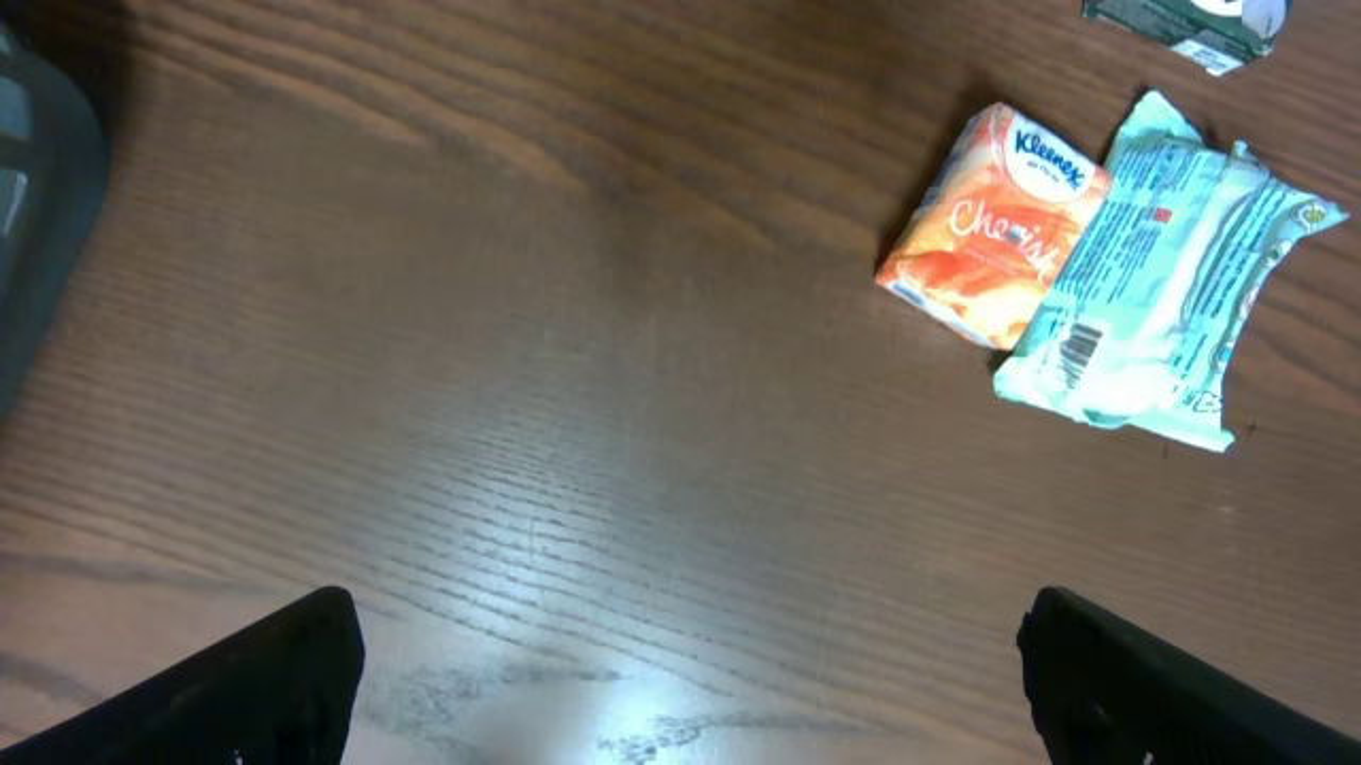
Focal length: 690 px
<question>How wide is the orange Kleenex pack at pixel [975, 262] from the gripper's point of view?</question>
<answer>The span of the orange Kleenex pack at pixel [975, 262] from edge to edge is 0.054 metres.</answer>
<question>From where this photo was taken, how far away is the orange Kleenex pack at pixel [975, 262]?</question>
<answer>The z-distance from the camera to the orange Kleenex pack at pixel [975, 262] is 0.243 metres.</answer>
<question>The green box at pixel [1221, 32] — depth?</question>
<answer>The distance from the camera to the green box at pixel [1221, 32] is 0.248 metres.</answer>
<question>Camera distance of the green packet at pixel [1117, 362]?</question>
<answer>The distance from the camera to the green packet at pixel [1117, 362] is 0.248 metres.</answer>
